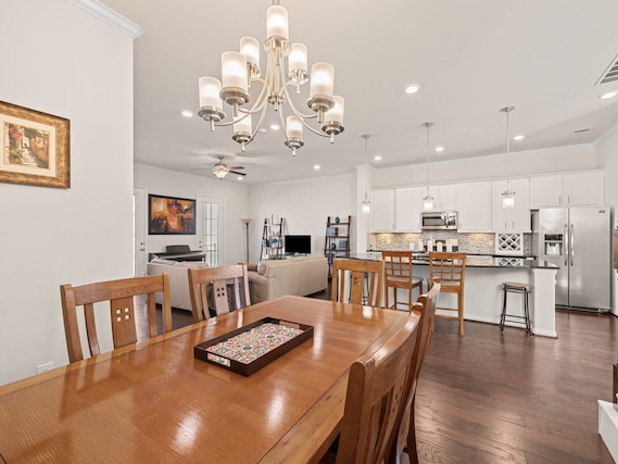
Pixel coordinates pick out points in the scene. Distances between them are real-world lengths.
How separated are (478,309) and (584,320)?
168 cm

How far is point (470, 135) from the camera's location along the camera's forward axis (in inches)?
177

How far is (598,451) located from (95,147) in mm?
3893

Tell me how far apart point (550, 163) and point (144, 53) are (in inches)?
264

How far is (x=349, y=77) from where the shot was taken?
114 inches

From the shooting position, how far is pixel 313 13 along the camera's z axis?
2029mm

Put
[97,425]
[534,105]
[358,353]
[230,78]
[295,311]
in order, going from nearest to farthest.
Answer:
[97,425]
[358,353]
[230,78]
[295,311]
[534,105]

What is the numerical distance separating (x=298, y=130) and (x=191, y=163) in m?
5.22

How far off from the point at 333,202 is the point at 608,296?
5.68m

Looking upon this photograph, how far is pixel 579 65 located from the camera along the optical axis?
2.57 m

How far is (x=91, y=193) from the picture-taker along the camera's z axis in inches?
80.3

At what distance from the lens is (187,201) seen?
758 centimetres

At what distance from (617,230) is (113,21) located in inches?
150

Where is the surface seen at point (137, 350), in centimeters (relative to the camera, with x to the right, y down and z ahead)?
(-76, 53, 126)

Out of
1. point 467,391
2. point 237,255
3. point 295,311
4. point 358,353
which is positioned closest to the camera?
point 358,353

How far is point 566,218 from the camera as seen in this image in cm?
452

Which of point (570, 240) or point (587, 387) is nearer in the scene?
point (587, 387)

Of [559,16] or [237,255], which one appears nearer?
[559,16]

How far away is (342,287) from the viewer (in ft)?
7.58

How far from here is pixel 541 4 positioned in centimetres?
189

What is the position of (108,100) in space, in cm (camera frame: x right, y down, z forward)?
(-150, -99, 212)

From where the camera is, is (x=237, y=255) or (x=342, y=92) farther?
(x=237, y=255)

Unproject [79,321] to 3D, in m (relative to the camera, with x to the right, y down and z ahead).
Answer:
(-1.58, 0.62, 1.96)
